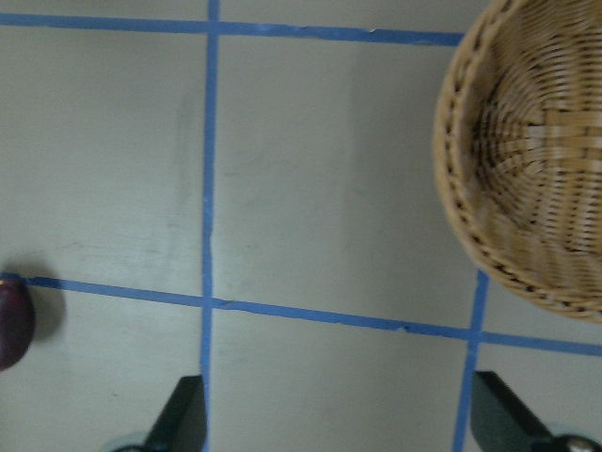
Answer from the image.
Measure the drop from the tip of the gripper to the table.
21.9cm.
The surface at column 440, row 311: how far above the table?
0.0cm.
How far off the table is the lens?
36.5cm.
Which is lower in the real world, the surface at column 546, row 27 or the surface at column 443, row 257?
The surface at column 443, row 257.
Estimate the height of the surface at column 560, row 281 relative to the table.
5.0cm.
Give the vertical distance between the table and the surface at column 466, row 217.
7.1cm.
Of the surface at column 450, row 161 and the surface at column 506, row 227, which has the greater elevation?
The surface at column 450, row 161.
